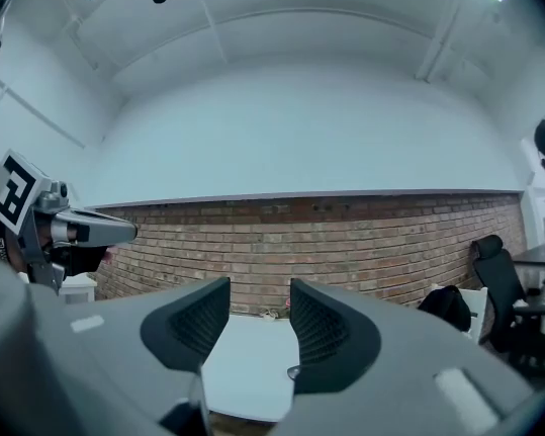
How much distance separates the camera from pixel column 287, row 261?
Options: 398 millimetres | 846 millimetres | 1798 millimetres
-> 846 millimetres
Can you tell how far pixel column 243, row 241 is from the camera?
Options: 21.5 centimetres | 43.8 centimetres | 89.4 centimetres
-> 89.4 centimetres
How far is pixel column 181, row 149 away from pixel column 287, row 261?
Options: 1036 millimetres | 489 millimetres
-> 1036 millimetres
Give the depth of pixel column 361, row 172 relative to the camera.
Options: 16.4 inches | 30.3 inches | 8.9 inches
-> 30.3 inches
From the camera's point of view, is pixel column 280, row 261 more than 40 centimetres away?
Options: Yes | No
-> Yes
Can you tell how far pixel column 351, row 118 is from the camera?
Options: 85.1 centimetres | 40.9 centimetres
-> 85.1 centimetres
